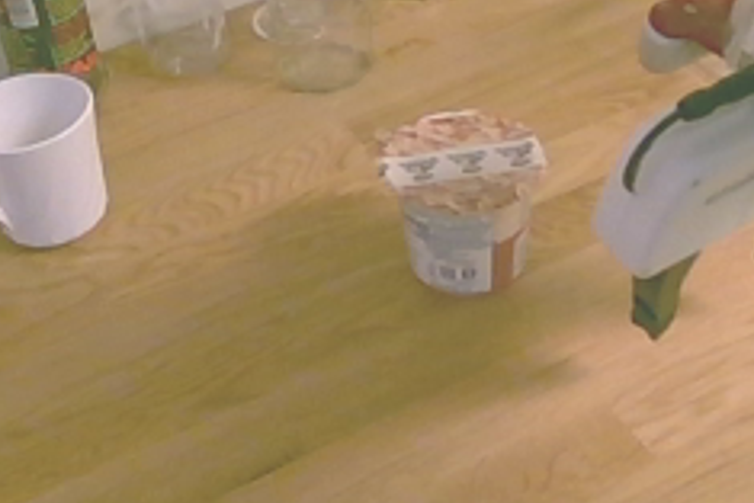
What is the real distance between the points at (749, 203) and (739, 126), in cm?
5.7
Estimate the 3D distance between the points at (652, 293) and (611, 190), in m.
0.11
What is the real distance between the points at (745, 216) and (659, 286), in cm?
6.5
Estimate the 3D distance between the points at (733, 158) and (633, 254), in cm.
6.0
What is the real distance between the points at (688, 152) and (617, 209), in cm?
4.6
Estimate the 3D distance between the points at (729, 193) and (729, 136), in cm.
3.8
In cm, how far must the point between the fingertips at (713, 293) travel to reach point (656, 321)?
5.4
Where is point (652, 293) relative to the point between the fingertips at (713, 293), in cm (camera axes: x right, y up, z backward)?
-4.2, 0.6, 5.1
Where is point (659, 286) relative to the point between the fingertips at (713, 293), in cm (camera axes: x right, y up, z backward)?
-4.1, 1.1, 6.2
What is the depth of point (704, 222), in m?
0.55
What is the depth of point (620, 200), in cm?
54.0
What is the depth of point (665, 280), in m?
0.61
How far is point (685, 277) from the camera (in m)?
0.61
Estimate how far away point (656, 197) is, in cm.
52.2
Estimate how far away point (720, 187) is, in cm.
54.4
